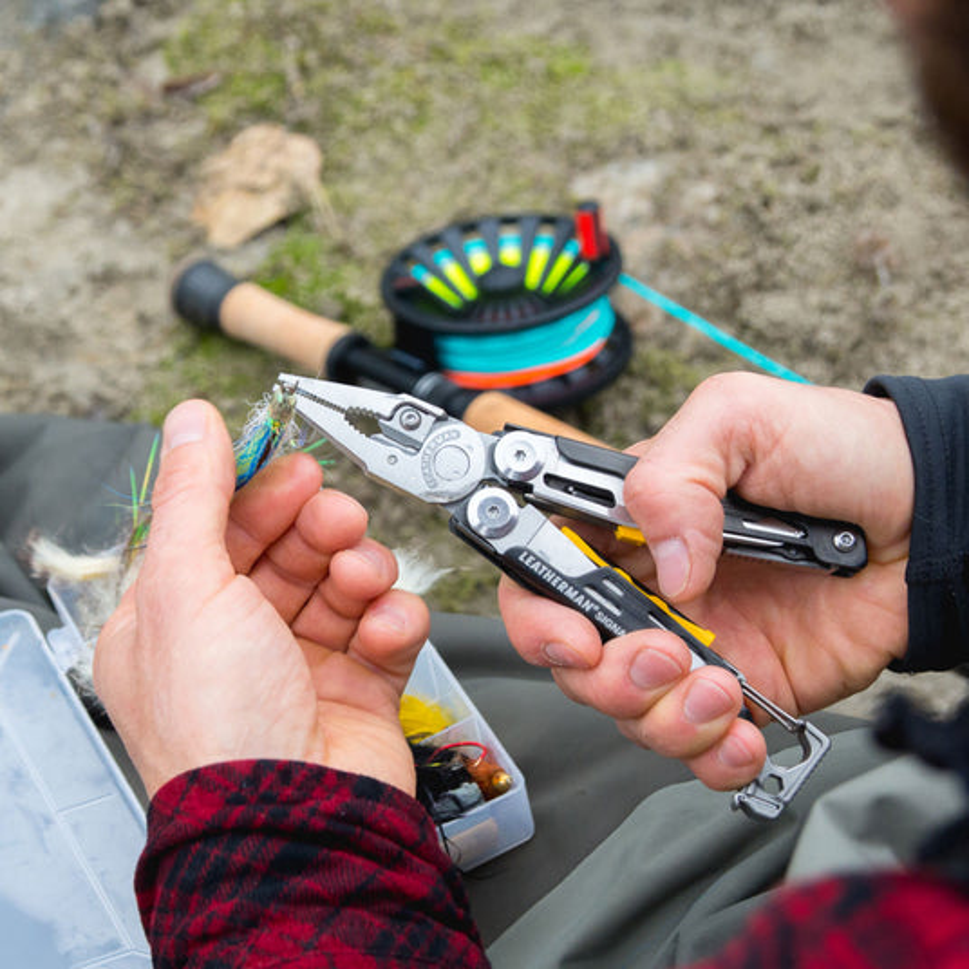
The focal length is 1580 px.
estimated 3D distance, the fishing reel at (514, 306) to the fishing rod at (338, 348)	85 millimetres
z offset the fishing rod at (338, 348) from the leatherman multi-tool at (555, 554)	252 millimetres
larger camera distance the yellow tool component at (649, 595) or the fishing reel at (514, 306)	the fishing reel
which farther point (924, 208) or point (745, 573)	point (924, 208)
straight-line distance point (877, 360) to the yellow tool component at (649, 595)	345 millimetres
